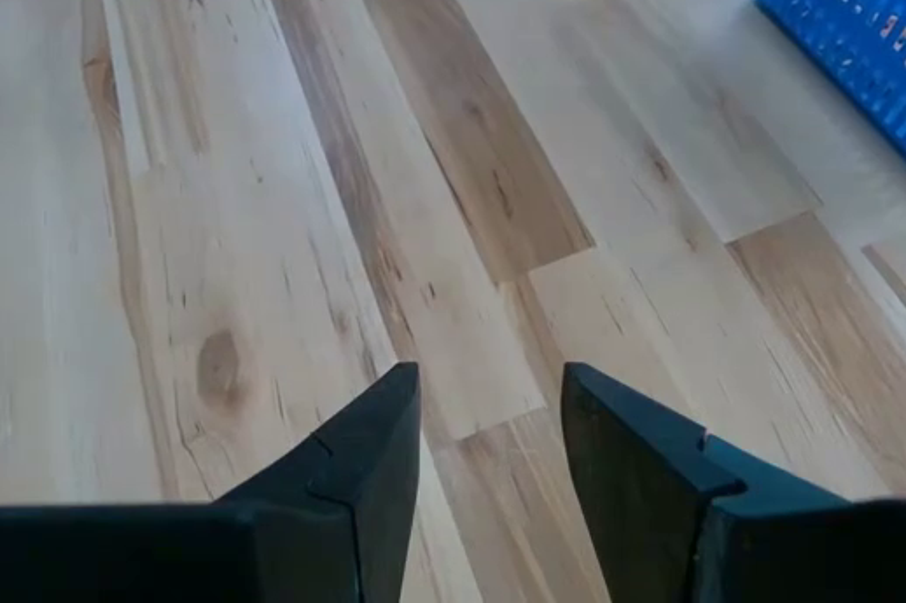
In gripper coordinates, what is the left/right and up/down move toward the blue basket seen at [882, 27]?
Right: 0.150 metres / up: 0.073 metres
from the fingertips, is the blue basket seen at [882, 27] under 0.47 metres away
Yes
